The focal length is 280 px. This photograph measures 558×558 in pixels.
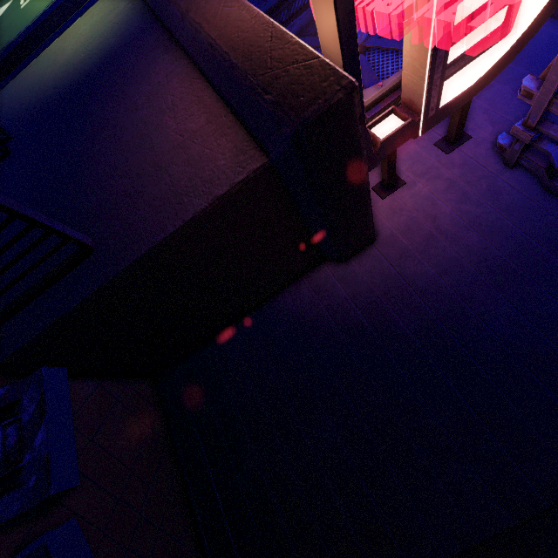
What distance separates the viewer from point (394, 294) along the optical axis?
16.8ft

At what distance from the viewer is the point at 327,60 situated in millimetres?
2863

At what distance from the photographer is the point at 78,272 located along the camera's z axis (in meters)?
3.78

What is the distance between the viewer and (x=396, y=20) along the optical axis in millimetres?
6480

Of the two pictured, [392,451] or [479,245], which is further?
[479,245]

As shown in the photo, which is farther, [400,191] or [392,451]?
[400,191]

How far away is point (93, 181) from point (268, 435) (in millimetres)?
5212

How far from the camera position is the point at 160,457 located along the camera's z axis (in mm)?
5320

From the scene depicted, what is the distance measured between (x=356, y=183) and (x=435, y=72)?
1.83 metres

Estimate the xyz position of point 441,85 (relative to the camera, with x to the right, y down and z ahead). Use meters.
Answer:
(2.34, -2.78, 4.02)

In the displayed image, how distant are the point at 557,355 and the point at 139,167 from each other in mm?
6675

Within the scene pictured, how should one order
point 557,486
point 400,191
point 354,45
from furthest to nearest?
point 400,191 → point 557,486 → point 354,45

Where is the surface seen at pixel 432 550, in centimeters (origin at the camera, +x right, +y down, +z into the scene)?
(212, 375, 385)

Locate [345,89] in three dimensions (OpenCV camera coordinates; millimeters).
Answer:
(633, -1799, 2646)

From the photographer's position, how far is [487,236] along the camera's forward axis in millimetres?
4891

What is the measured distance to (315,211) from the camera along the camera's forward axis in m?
4.04

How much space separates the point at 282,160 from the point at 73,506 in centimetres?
521

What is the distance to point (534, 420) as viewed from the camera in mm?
3916

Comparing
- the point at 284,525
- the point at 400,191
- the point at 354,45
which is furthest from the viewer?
the point at 400,191

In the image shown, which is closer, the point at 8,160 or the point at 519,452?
the point at 519,452

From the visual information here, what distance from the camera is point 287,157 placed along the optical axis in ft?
10.1

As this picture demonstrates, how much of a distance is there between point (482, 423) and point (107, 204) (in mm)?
6351

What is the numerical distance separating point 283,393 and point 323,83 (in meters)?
4.80
